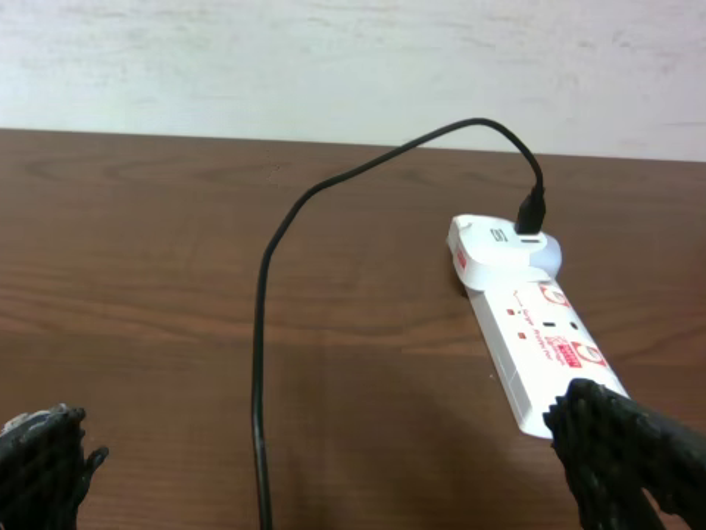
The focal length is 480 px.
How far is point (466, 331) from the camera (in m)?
0.334
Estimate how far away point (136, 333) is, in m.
0.326
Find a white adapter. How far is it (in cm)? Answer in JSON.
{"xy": [540, 343], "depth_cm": 28.4}
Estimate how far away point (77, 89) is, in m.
0.574
